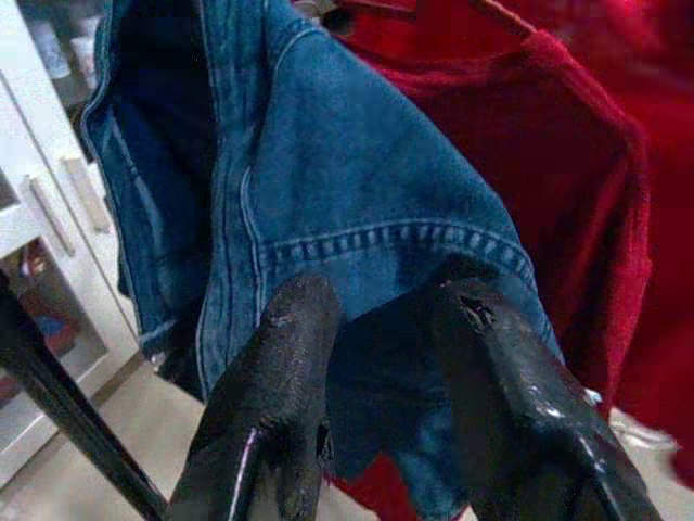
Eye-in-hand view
camera-to-point (68, 275) distance (metres)	0.752
point (621, 236) camera depth (metres)	0.230
camera proximity point (8, 497) vs point (288, 62)	point (288, 62)
closest to lens, point (24, 474) or point (333, 315)	point (333, 315)
